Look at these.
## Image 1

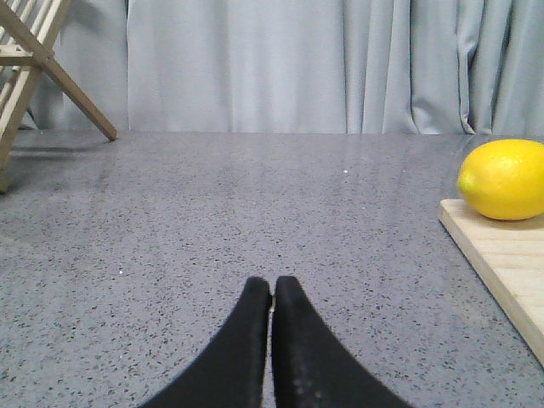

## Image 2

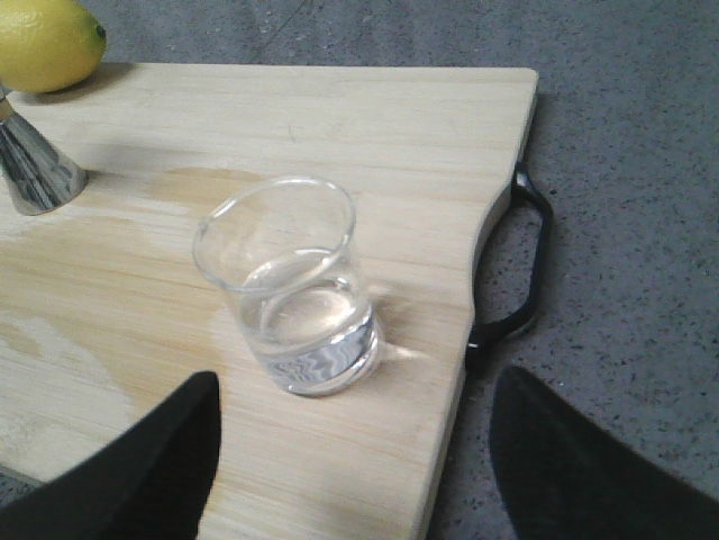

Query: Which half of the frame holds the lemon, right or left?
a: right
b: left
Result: b
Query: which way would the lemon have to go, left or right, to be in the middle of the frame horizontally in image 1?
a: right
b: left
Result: b
